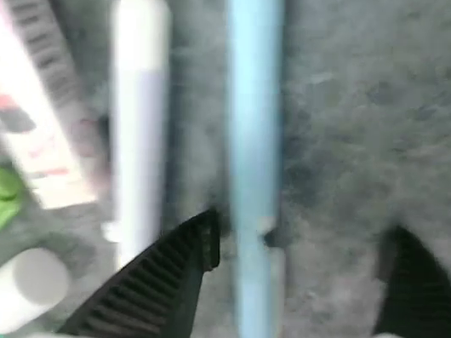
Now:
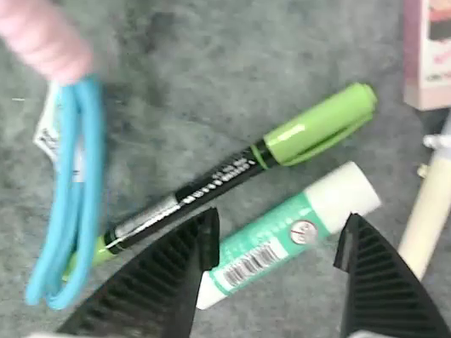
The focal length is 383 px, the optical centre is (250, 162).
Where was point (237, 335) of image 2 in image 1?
out of view
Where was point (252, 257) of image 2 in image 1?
out of view
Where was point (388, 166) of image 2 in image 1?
[75, 252]
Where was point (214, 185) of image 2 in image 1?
out of view
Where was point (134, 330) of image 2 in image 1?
on the gripper
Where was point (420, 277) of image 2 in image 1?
out of view
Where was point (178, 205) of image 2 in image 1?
out of view
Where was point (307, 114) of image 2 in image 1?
out of view
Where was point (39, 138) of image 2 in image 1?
out of view
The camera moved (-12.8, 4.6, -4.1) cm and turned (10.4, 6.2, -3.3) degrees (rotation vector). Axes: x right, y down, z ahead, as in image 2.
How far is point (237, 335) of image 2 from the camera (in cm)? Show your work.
In image 1: out of view, so can't triangulate
Estimated depth ≈ 17.8 cm
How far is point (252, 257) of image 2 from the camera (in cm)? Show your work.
In image 1: out of view, so can't triangulate
Estimated depth ≈ 14.4 cm
